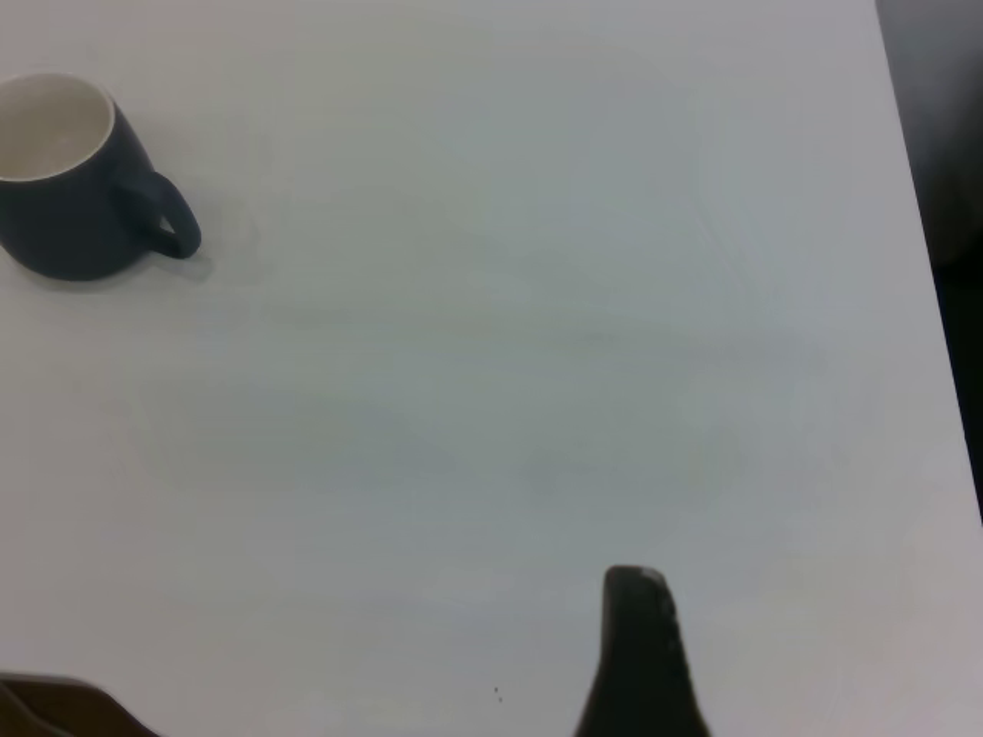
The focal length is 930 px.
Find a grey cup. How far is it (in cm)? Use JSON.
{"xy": [69, 183], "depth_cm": 48.9}
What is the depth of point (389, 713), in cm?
44.5
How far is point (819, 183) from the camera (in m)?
0.60
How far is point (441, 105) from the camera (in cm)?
63.1
